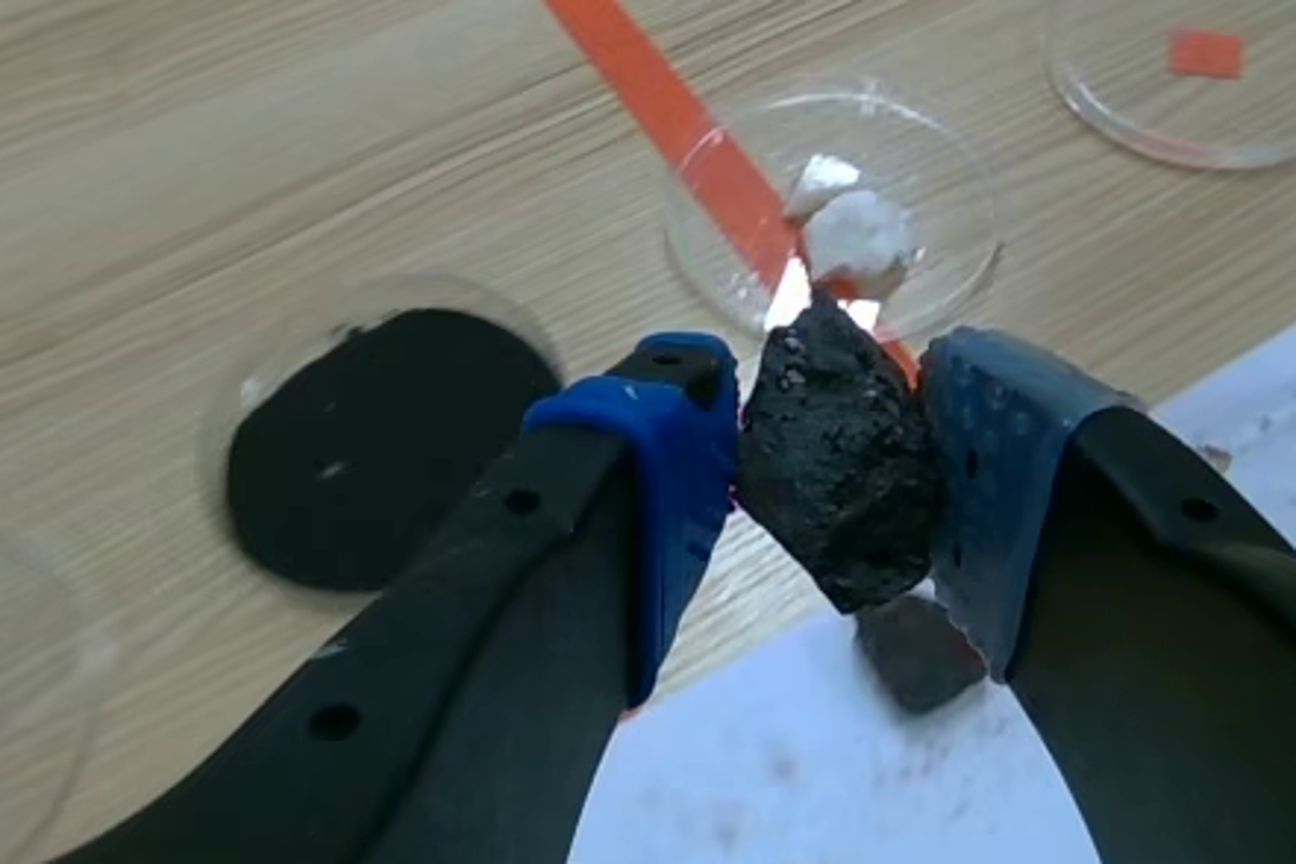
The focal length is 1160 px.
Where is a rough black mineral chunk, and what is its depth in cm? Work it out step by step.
Position in the image: (839, 474)
Endpoints: (767, 527), (913, 395)
Apparent size = √((913 − 767)² + (527 − 395)²) = 197 px
True size ≈ 2.3 cm
Distance = focal length × true size / apparent size = 1160 × 2.3 / 197 = 13.5 cm
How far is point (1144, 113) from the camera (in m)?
0.331
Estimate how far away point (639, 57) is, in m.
0.352
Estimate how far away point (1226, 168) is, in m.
0.320
